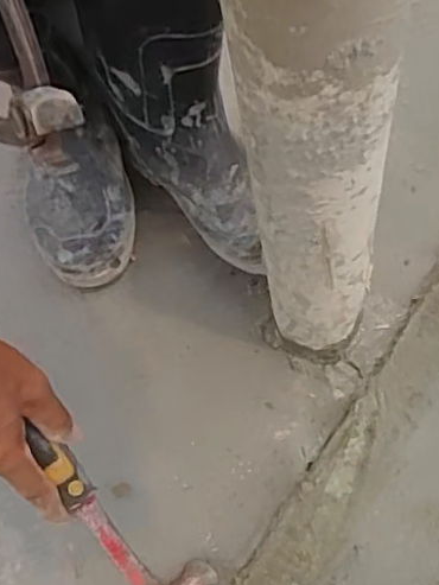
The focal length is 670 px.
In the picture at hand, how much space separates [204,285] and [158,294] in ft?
0.146

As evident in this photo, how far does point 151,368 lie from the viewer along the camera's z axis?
24.00 inches

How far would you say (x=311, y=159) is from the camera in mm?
318

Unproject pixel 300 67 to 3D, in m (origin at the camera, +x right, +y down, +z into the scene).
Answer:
(0.031, -0.083, 0.268)

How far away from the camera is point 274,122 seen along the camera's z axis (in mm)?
306

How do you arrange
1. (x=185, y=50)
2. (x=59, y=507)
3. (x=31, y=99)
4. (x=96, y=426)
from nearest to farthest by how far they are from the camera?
(x=31, y=99), (x=59, y=507), (x=185, y=50), (x=96, y=426)

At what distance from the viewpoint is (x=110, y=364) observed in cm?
61.0

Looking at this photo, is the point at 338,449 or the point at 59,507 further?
the point at 338,449

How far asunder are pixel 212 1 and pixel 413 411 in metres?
0.334

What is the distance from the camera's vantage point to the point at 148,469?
1.879ft

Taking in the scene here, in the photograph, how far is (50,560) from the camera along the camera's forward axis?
0.541 meters

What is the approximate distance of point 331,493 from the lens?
20.31 inches

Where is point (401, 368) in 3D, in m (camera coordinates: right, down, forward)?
(0.154, 0.064, 0.554)

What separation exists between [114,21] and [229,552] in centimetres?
41.3

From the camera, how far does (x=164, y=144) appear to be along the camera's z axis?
60.1cm

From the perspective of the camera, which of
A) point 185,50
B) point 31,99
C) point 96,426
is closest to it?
point 31,99

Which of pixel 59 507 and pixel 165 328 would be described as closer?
pixel 59 507

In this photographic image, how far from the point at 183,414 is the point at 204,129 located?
24.1 centimetres

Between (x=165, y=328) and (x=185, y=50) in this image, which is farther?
(x=165, y=328)

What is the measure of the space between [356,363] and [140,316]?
20.5 cm

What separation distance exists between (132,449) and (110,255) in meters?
0.172

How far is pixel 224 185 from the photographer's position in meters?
0.599

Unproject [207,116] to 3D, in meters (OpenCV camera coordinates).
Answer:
(-0.008, -0.139, 0.579)
